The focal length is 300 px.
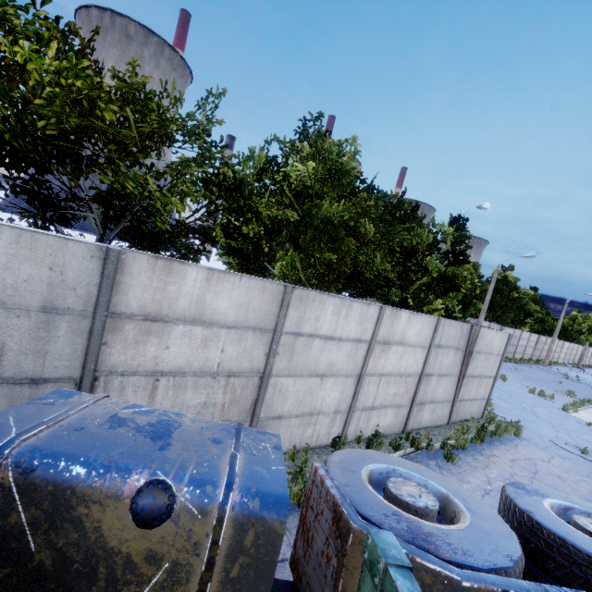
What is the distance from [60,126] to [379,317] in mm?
6986

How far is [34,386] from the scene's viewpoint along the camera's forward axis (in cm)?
381

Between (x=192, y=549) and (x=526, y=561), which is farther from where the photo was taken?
(x=526, y=561)

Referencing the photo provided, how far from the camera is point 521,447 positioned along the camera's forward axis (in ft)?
34.5

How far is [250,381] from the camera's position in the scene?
569 cm

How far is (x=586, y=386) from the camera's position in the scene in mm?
30516

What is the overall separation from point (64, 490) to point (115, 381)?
12.4 ft

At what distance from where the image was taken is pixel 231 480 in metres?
1.26

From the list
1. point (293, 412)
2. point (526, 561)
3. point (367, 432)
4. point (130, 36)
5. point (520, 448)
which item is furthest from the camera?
point (130, 36)

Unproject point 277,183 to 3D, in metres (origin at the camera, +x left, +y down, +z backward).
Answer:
(0.45, -2.68, -7.05)

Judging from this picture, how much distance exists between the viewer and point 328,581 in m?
1.56

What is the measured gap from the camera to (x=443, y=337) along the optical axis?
9.66 m

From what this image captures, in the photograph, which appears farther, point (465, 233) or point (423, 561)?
point (465, 233)

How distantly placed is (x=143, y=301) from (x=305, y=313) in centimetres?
293

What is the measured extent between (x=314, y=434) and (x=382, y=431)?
2.68 meters

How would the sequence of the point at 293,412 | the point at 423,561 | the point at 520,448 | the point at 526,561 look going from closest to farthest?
the point at 423,561 < the point at 526,561 < the point at 293,412 < the point at 520,448

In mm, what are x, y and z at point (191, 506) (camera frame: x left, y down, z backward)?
(414, 830, -1168)

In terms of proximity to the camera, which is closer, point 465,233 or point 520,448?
point 520,448

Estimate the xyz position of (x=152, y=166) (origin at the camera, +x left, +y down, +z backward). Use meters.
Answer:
(3.07, -2.77, -6.31)

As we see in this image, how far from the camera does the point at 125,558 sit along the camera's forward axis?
1127 millimetres

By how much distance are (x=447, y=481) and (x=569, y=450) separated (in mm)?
13568

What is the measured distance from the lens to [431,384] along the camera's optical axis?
9695 millimetres

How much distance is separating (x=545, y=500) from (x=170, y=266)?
496 cm
